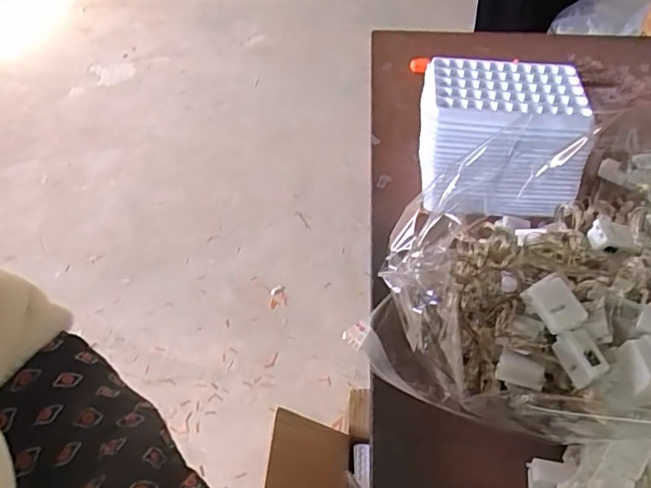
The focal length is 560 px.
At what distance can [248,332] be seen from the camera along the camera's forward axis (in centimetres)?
127.9

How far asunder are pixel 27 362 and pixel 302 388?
0.918 m

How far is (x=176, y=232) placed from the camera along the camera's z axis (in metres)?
1.555

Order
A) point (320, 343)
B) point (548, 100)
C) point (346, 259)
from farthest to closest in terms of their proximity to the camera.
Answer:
point (346, 259) > point (320, 343) > point (548, 100)

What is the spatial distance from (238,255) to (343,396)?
0.503 meters

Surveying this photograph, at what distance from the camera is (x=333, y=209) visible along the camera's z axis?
5.189ft

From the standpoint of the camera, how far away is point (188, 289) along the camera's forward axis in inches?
55.42

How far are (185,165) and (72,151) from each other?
0.369 meters

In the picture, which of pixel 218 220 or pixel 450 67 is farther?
pixel 218 220

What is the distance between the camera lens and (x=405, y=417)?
13.92 inches

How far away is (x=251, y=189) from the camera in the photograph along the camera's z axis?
5.460 ft

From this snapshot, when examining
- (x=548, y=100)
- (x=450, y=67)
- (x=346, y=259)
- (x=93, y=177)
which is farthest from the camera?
(x=93, y=177)

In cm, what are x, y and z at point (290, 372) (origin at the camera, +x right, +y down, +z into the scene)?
(-7.4, 28.0, 122.1)

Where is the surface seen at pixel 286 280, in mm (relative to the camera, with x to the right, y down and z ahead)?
(-96, 91, 1395)

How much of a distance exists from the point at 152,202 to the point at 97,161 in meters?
0.335

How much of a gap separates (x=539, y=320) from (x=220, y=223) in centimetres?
131.5

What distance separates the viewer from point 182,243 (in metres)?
1.528

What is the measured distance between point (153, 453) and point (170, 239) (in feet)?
4.313

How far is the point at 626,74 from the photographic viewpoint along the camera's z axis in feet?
2.159

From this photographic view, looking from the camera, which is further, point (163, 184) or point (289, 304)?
point (163, 184)

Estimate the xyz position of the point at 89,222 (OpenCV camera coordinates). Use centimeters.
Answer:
(-65.2, -5.9, 158.5)

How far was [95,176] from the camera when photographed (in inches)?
66.64
